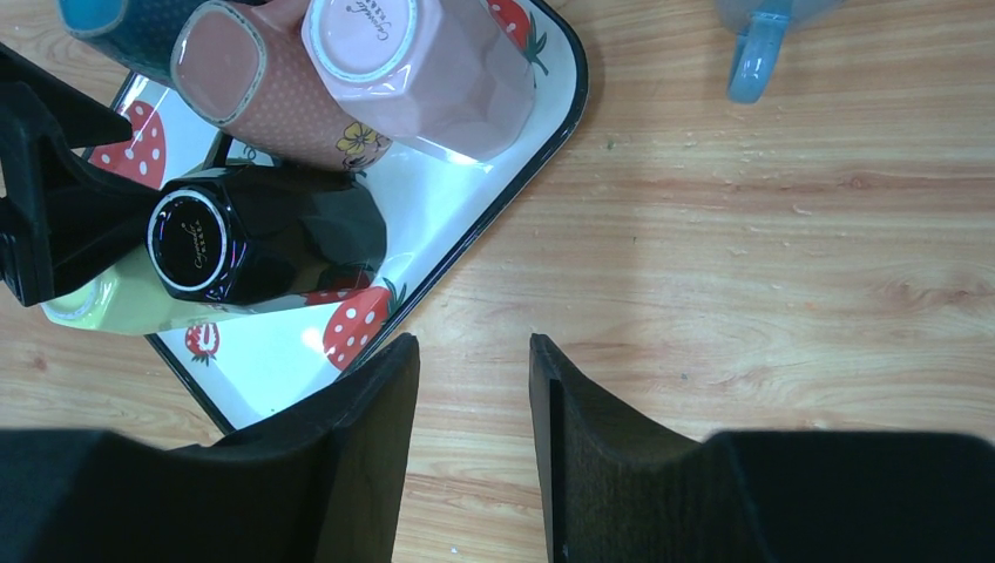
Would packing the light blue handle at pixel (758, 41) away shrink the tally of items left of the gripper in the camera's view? No
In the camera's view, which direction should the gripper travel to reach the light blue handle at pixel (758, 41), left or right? Right
